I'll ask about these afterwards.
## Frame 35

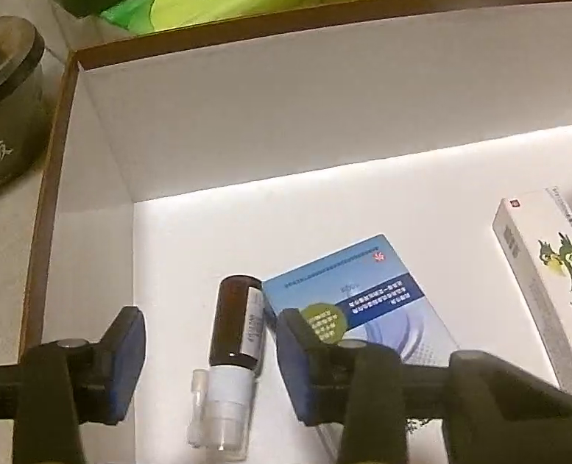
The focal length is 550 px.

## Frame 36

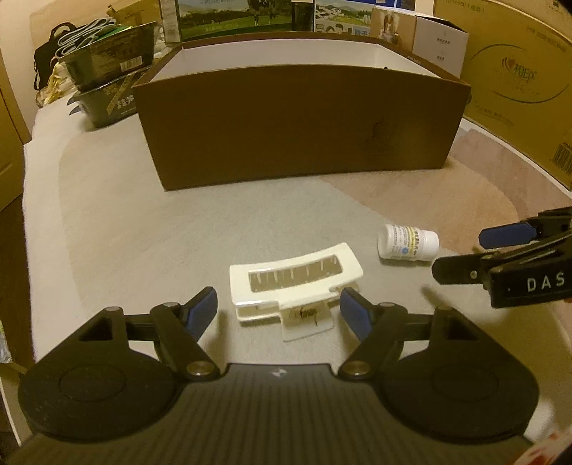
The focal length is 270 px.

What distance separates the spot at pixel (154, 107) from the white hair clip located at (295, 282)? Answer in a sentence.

Taking depth into account, the spot at pixel (154, 107) and the white hair clip located at (295, 282) are 0.18 m apart.

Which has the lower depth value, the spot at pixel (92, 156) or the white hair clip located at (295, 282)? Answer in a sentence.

In the depth comparison of the spot at pixel (92, 156) and the white hair clip located at (295, 282), the closer one is the white hair clip located at (295, 282).

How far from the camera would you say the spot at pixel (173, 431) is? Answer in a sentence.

Relative to the camera, the spot at pixel (173, 431) sits at a depth of 0.04 m.

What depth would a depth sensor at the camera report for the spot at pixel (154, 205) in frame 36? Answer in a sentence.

From the lens, the spot at pixel (154, 205) in frame 36 is about 0.25 m away.

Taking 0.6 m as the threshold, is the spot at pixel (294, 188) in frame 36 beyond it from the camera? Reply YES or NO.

NO

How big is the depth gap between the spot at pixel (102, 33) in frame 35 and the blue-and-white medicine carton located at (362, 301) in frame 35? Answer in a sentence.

Along the depth axis, the spot at pixel (102, 33) in frame 35 lies beyond the blue-and-white medicine carton located at (362, 301) in frame 35 by 0.08 m.

